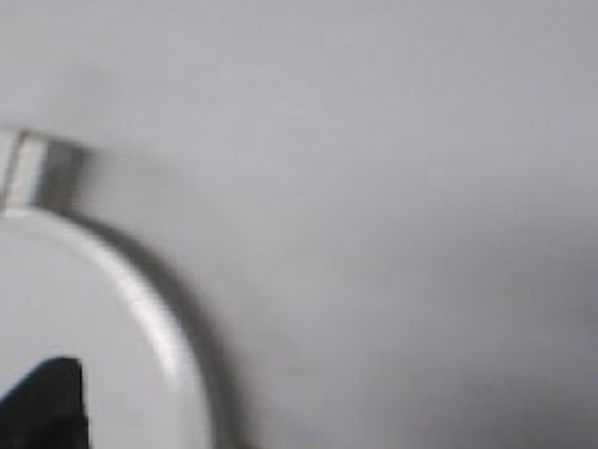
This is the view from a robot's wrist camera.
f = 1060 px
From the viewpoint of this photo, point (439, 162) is 25 centimeters away.
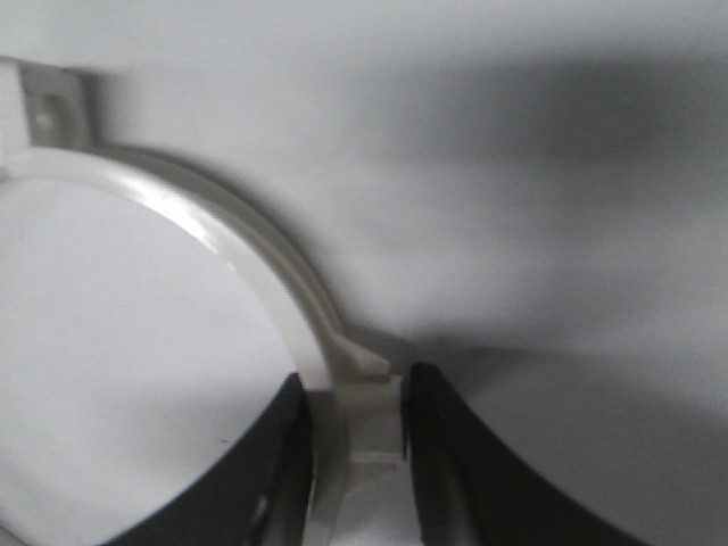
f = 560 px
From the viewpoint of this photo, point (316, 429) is 11 centimeters away.
